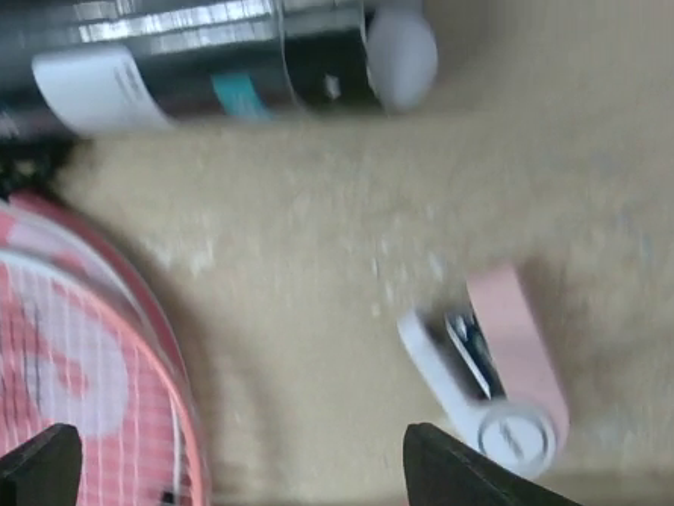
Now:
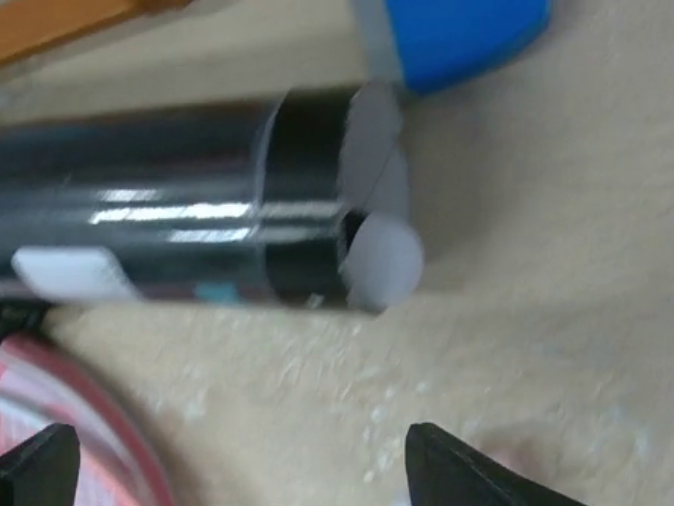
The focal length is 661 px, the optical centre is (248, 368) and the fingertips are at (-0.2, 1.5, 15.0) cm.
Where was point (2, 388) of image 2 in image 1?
[11, 243]
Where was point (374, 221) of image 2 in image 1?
[390, 17]
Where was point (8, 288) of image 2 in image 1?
[23, 121]
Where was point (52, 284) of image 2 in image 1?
[69, 104]
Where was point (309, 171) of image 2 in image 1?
out of view
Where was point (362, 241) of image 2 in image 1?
[380, 35]
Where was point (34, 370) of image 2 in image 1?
[43, 221]
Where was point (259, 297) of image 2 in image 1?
[278, 102]
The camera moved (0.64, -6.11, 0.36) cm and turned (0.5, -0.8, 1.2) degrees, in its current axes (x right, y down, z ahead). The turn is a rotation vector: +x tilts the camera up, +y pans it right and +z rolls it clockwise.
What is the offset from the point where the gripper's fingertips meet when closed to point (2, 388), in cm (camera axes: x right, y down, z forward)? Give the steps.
In image 1: (11, 243)
Lens distortion: small
Corrected for the turn = (11, 243) rotated by (-0.5, 0.8, -1.2) degrees = (19, 254)
Parallax in y = 254 - 388 = -134 px
Pixels from centre = 254 - 368 = -114 px
Depth = (focal length * move down - pixels from centre * move ahead) / parallax = (661 * (-6.11) - (-114) * 0.36) / (-134) = (-4038.71 - (-41.04)) / (-134) = -3997.67 / (-134) = 29.8 cm
Right of the camera = (x - centre x) * depth / focal length = (2 - 248) * 29.8 / 661 = -11.1 cm
Down from the camera = (y - centre y) * depth / focal length = (388 - 368) * 29.8 / 661 = 0.9 cm
From the fingertips = (right, down, depth) - fingertips = (-11.1, 0.9, 29.8) - (-0.2, 1.5, 15.0) = (-10.9, -0.6, 14.8) cm
Between the fingers? no
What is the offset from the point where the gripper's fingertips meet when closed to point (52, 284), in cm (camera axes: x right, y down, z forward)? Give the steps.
In image 1: (69, 104)
Lens distortion: small
Corrected for the turn = (69, 104) rotated by (-0.5, 0.8, -1.2) degrees = (74, 115)
Parallax in y = 115 - 284 = -169 px
Pixels from centre = 115 - 368 = -253 px
Depth = (focal length * move down - pixels from centre * move ahead) / parallax = (661 * (-6.11) - (-253) * 0.36) / (-169) = (-4038.71 - (-91.08)) / (-169) = -3947.63 / (-169) = 23.4 cm
Right of the camera = (x - centre x) * depth / focal length = (52 - 248) * 23.4 / 661 = -6.9 cm
Down from the camera = (y - centre y) * depth / focal length = (284 - 368) * 23.4 / 661 = -3.0 cm
From the fingertips = (right, down, depth) - fingertips = (-6.9, -3.0, 23.4) - (-0.2, 1.5, 15.0) = (-6.7, -4.5, 8.4) cm
Between the fingers? no
